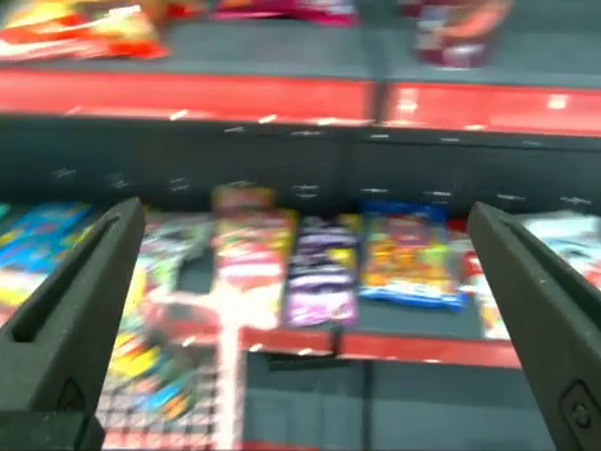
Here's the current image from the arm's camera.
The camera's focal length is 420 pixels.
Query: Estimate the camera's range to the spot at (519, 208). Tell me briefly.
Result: The camera sees the spot at (519, 208) at a depth of 85.6 cm.
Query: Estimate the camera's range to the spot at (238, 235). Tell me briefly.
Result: The camera sees the spot at (238, 235) at a depth of 77.1 cm.
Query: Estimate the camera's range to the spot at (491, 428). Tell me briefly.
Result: The camera sees the spot at (491, 428) at a depth of 97.0 cm.
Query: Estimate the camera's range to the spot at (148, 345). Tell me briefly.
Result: The camera sees the spot at (148, 345) at a depth of 37.3 cm.
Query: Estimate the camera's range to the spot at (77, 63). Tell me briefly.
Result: The camera sees the spot at (77, 63) at a depth of 40.1 cm.
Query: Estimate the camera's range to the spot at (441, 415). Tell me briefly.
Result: The camera sees the spot at (441, 415) at a depth of 98.2 cm.
